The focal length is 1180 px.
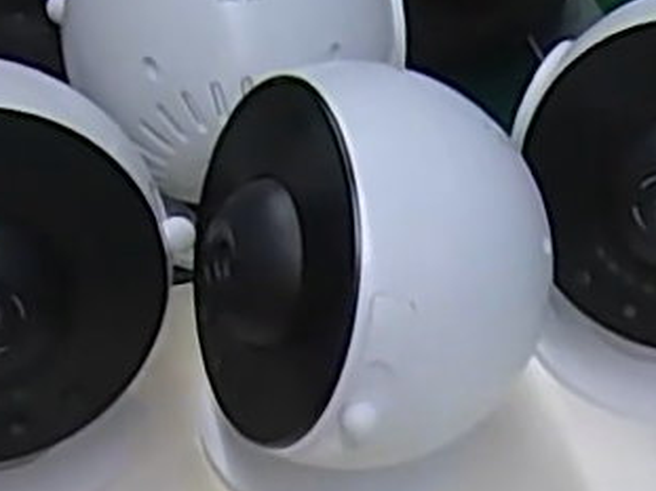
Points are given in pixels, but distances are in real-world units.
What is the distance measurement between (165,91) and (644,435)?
0.183 m

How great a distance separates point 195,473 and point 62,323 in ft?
0.237

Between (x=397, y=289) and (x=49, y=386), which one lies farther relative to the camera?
(x=49, y=386)

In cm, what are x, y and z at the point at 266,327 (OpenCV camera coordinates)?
(-1.6, 2.1, 30.7)

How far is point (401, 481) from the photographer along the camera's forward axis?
0.350m

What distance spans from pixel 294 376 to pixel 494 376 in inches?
2.07

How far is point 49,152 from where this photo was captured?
0.294 m

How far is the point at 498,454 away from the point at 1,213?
6.38 inches

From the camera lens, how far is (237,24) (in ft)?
1.139

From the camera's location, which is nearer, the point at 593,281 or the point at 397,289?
the point at 397,289

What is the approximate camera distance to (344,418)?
279 mm

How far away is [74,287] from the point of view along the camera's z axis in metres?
0.307

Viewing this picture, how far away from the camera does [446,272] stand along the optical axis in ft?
0.914

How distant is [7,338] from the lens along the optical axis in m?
0.296

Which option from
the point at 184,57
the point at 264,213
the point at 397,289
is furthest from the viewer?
the point at 184,57

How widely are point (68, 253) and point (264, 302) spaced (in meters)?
0.051

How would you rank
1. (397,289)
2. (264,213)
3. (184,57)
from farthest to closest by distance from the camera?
(184,57) → (264,213) → (397,289)

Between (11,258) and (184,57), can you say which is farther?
(184,57)

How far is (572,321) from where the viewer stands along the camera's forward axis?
392 millimetres

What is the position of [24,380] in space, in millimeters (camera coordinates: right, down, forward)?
(-79, 35, 306)

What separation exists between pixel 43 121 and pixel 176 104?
0.228 feet

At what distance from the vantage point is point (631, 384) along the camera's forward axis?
0.384m

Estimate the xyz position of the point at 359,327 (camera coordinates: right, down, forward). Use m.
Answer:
(0.007, 0.019, 0.272)
